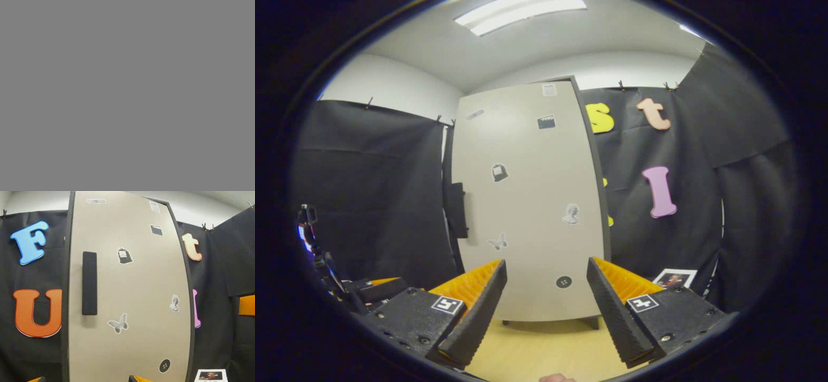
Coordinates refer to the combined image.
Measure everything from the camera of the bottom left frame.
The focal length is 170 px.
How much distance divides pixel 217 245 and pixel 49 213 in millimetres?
1317

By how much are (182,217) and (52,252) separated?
130.6cm

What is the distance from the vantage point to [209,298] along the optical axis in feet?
3.543

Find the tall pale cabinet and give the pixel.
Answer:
(124,325)

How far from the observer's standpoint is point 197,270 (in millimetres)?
1109

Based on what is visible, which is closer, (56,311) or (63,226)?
(56,311)

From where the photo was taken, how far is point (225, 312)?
1078 millimetres

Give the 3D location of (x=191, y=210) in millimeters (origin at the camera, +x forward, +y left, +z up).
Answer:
(1559, -750, 958)

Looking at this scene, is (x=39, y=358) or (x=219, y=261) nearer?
(x=39, y=358)

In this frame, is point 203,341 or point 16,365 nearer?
point 16,365

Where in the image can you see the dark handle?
(89,283)

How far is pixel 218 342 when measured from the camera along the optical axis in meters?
1.011

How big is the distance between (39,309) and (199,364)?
1094mm

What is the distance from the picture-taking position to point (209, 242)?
4.013ft

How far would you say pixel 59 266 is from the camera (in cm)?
85.7

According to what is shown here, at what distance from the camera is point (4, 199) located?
1.209m

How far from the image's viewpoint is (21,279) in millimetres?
777

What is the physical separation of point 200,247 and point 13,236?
1.328 m

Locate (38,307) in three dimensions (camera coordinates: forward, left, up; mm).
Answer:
(747, 451, -118)
